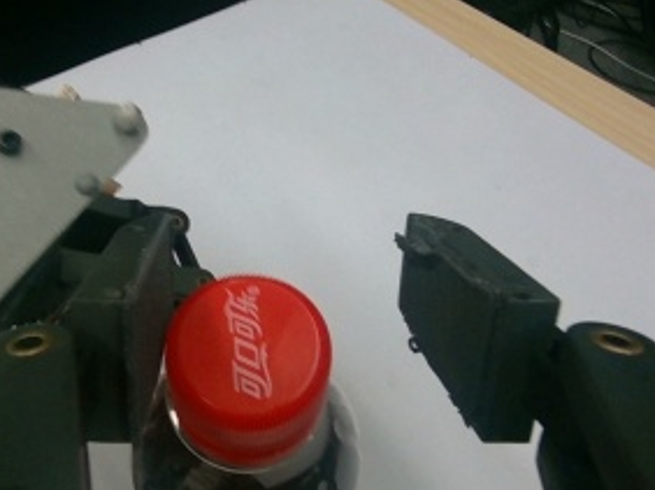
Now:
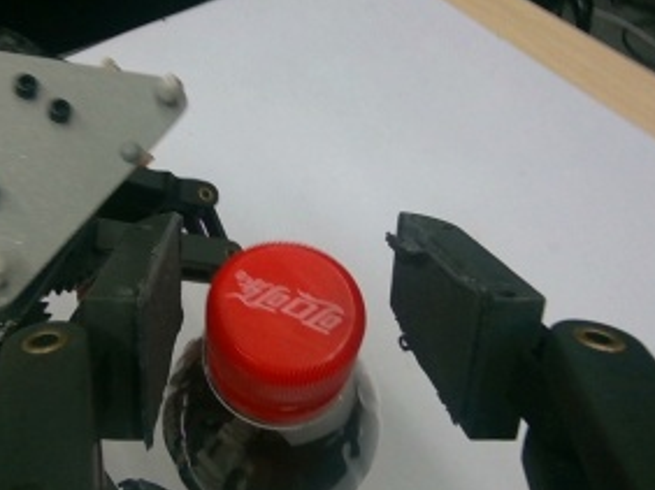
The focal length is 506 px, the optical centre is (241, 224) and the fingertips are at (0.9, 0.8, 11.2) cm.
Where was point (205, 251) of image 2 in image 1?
[177, 280]
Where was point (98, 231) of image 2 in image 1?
[63, 260]
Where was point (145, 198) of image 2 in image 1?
[110, 227]
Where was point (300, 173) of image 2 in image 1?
[277, 193]
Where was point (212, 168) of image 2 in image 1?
[187, 190]
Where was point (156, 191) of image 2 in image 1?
[120, 214]
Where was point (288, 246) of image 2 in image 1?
[255, 279]
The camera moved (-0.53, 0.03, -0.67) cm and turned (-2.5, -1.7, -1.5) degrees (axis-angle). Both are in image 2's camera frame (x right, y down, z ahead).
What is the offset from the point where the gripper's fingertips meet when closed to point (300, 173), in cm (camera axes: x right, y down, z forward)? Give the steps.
Same point in image 1: (277, 193)
Lens distortion: small
Corrected for the turn = (277, 193) rotated by (2.5, 1.7, 1.5) degrees = (293, 172)
Disparity in x = 293 − 300 = -7 px, too small to triangulate
Depth by eye ≈ 36.0 cm
Right of the camera = (x − centre x) × depth ÷ focal length = (300 − 241) × 36.0 ÷ 506 = 4.2 cm
Down from the camera = (y − centre y) × depth ÷ focal length = (173 − 224) × 36.0 ÷ 506 = -3.6 cm
From the fingertips = (right, down, depth) − fingertips = (4.2, -3.6, 36.0) − (0.9, 0.8, 11.2) = (3.3, -4.4, 24.8) cm
Between the fingers? no
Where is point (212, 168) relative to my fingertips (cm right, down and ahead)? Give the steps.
Same point in image 1: (187, 190)
Lens distortion: small
Corrected for the turn = (187, 190) rotated by (2.5, 1.7, 1.5) degrees = (203, 167)
Disparity in x = 203 − 212 = -9 px, too small to triangulate
Depth by eye ≈ 36.6 cm
Right of the camera = (x − centre x) × depth ÷ focal length = (212 − 241) × 36.6 ÷ 506 = -2.1 cm
Down from the camera = (y − centre y) × depth ÷ focal length = (168 − 224) × 36.6 ÷ 506 = -4.1 cm
From the fingertips = (right, down, depth) − fingertips = (-2.1, -4.1, 36.6) − (0.9, 0.8, 11.2) = (-3.0, -4.9, 25.4) cm
Between the fingers? no
